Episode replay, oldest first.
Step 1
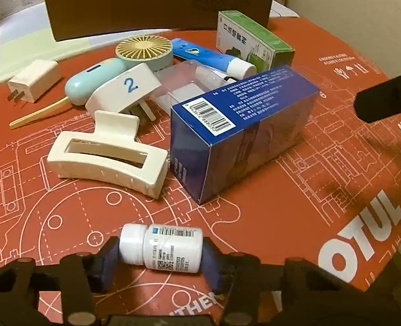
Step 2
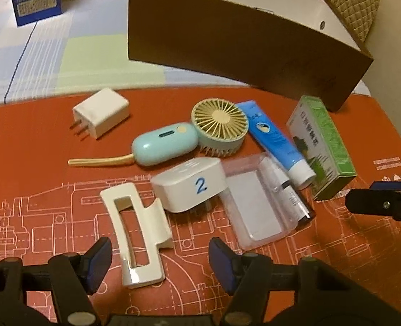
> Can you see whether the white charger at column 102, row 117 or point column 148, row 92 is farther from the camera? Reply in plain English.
Point column 148, row 92 is deeper.
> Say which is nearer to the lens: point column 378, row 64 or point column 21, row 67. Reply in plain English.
The nearer one is point column 21, row 67.
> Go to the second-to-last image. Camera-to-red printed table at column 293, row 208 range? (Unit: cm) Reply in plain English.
The camera is 19.9 cm from the red printed table at column 293, row 208.
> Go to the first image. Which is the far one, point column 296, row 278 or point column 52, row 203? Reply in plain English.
I think point column 52, row 203.
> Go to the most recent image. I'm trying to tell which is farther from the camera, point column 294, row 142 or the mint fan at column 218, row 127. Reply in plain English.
It's point column 294, row 142.
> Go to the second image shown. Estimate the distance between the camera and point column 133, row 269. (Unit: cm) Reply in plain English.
Looks like 18.5 cm.
